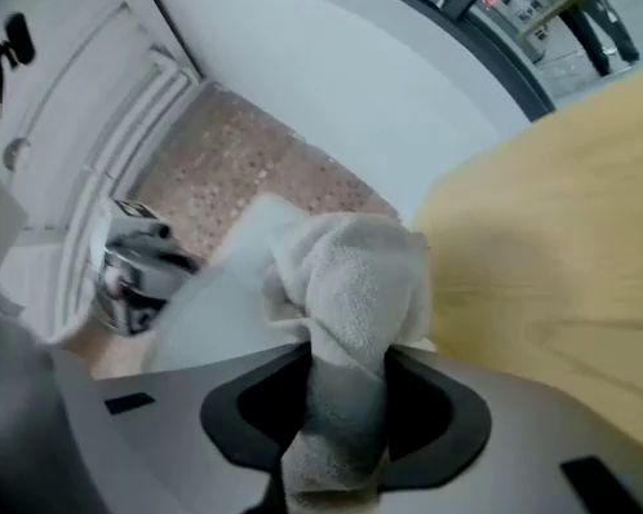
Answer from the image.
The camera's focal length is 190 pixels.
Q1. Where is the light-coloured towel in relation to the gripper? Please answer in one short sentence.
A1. The towel is held between the black jaws of the gripper.

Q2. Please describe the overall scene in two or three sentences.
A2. A gripper with black fingers is seen from above, in an indoor space with white surfaces and a speckled brownish floor. A yellow surface fills the right side of the view, and a shiny silver and black object stands on the left. A person's dark-clothed legs are partly visible at the top right.

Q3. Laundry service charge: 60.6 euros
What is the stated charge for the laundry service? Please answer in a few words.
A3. 60.6 euros

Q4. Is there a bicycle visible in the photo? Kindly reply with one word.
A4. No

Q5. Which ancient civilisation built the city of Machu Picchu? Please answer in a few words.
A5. The Inca civilisation

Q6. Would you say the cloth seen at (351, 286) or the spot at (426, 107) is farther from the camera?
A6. The spot at (426, 107) is farther.

